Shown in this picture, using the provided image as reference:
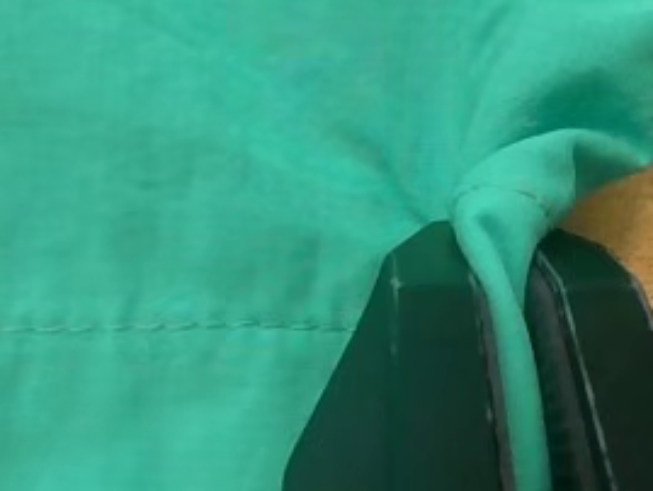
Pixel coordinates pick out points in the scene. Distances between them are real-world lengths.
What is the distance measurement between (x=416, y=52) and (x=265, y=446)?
4.3 cm

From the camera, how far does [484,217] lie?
8.3cm

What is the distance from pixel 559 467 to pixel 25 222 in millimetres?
56

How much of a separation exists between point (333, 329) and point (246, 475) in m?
0.017

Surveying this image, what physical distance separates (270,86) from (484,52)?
0.074 ft

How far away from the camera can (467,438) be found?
0.066 metres

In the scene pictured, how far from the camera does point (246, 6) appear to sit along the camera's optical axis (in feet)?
0.334

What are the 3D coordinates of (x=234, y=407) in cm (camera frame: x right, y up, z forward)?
(-0.9, -1.6, 9.5)

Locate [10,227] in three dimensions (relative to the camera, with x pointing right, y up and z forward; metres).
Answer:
(-0.031, 0.002, 0.095)

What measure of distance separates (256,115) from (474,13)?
0.083 ft

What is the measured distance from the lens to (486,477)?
63 mm

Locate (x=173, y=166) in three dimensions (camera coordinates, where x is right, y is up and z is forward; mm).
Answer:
(-16, 8, 99)

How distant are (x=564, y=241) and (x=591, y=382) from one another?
1.7 cm

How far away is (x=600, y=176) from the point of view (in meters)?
0.093

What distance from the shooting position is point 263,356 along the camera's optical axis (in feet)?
0.318

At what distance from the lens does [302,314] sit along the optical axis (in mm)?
98

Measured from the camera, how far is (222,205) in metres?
0.099

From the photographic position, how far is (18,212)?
0.312 feet
